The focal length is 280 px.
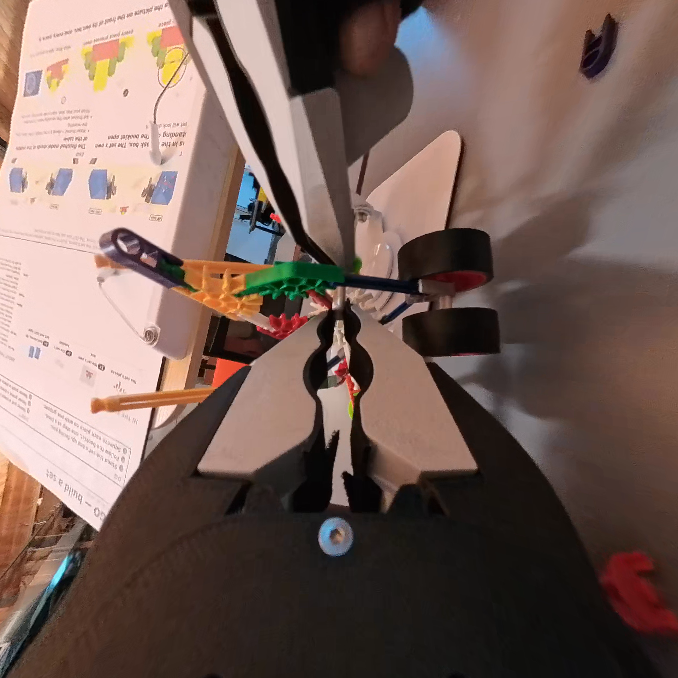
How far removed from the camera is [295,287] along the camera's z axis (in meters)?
0.117

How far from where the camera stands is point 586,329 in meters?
0.122

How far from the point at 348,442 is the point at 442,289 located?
0.669ft

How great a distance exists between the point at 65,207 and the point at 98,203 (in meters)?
0.045

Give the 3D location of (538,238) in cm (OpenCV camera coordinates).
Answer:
(10.5, -5.3, 14.9)

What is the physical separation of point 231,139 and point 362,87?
0.124 m

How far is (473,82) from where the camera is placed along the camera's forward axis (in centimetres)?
22.1

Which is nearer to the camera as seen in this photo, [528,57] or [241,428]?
[241,428]

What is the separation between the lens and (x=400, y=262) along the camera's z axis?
0.453 ft

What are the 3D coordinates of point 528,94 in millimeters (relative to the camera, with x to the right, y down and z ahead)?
(115, -149, 173)

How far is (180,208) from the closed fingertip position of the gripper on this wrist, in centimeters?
11.4

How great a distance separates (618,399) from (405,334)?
0.084m

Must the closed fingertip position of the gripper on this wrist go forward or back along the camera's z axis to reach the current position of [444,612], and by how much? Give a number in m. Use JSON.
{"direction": "back", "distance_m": 0.111}

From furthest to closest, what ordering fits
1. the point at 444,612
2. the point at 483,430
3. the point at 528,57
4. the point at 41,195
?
the point at 41,195
the point at 528,57
the point at 483,430
the point at 444,612

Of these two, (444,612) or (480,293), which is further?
(480,293)

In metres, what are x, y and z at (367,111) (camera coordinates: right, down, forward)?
(0.010, -0.082, 0.102)

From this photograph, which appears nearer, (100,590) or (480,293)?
(100,590)

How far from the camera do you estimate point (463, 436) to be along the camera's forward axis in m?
0.071

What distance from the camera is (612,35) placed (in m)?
0.134

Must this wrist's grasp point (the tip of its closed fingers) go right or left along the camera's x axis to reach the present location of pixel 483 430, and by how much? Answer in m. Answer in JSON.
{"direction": "right", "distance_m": 0.037}

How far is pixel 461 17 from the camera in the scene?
0.252 m

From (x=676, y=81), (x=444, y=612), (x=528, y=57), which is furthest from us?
(x=528, y=57)

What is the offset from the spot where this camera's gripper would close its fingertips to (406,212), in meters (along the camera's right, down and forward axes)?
(0.063, -0.104, 0.115)

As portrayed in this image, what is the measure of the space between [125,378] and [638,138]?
317 millimetres

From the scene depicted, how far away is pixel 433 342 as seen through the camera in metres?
0.122

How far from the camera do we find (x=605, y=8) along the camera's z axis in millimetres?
141

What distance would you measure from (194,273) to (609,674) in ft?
0.423
